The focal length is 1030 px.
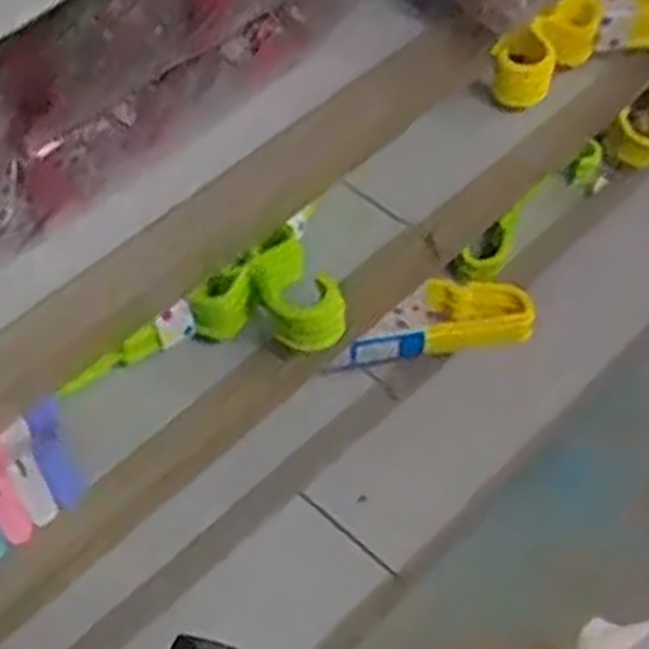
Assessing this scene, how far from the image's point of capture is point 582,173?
1.40 metres

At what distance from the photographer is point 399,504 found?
6.796ft

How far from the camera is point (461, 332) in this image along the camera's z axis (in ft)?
3.88

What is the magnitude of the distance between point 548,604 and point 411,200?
111.4cm

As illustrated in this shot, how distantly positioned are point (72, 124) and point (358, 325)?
1.602 feet

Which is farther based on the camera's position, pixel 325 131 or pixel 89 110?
pixel 325 131

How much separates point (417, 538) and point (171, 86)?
1.55m

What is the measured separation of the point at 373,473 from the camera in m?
2.08

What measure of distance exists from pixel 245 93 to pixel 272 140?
2.14 inches

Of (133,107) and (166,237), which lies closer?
(133,107)

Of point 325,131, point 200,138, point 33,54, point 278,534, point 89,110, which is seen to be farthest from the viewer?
point 278,534

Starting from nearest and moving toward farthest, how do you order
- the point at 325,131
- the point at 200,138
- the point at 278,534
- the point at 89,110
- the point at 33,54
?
the point at 33,54 < the point at 89,110 < the point at 200,138 < the point at 325,131 < the point at 278,534

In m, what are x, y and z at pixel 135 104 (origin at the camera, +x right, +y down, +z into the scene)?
(-0.111, -0.126, 0.621)

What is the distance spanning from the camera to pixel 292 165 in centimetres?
80.7

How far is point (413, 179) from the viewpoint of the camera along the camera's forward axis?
4.309ft

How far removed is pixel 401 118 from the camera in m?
0.79

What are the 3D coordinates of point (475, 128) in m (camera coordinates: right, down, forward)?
(0.169, -0.217, 1.238)

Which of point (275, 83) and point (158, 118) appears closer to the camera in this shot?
point (158, 118)

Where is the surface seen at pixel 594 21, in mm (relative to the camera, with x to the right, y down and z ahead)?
(281, -311, 1170)

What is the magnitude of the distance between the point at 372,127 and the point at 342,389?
0.43 m

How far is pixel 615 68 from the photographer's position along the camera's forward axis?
1235mm

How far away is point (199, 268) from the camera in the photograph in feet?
2.83

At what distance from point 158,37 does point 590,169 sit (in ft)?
3.05
